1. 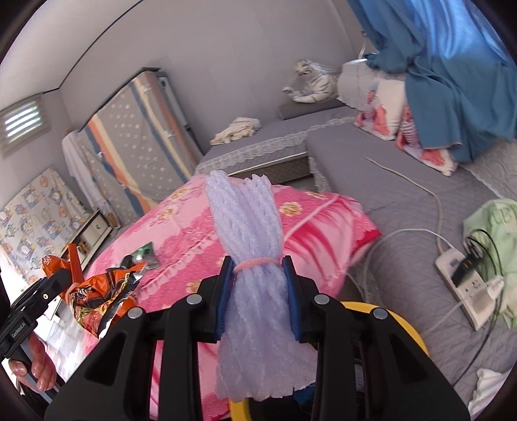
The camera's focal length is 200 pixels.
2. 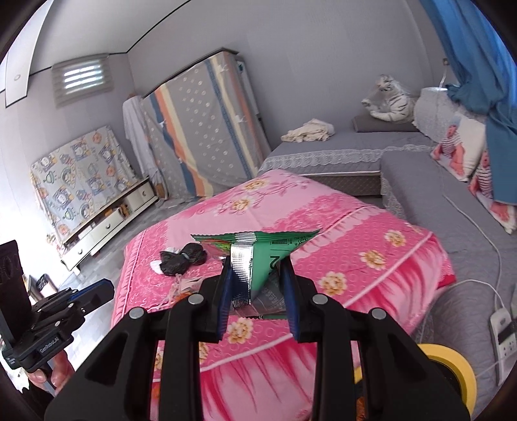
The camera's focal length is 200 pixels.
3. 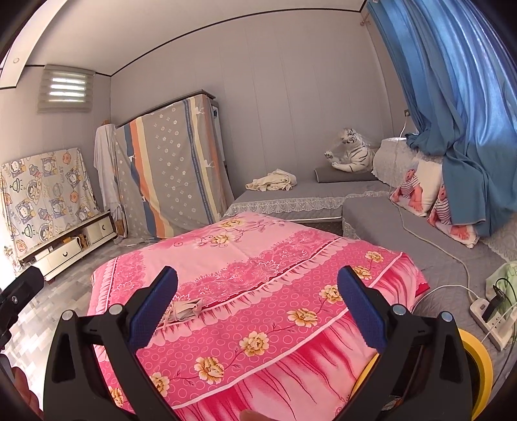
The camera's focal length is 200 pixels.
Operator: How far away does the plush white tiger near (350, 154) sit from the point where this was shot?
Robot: 2036 mm.
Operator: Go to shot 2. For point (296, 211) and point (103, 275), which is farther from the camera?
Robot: Point (103, 275).
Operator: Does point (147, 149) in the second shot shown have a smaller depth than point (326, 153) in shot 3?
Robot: No.
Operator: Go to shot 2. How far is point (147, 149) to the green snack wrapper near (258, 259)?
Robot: 3165 mm.
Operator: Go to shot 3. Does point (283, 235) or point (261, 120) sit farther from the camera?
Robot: Point (261, 120).
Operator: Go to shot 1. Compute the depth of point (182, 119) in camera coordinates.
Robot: 2118 mm.
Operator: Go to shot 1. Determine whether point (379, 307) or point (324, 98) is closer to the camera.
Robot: Point (379, 307).
